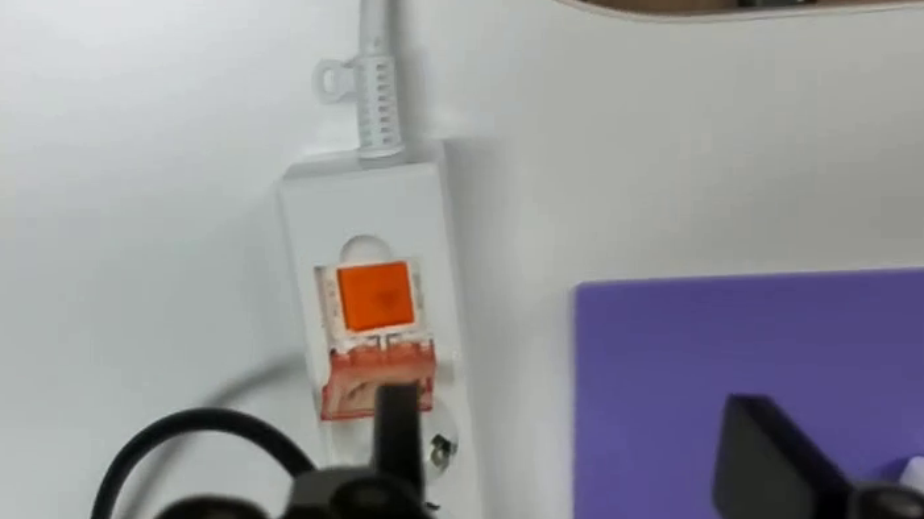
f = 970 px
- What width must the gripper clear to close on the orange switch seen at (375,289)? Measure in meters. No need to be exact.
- Just about 0.02 m.
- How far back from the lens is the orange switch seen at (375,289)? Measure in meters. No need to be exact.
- Depth: 0.29 m.
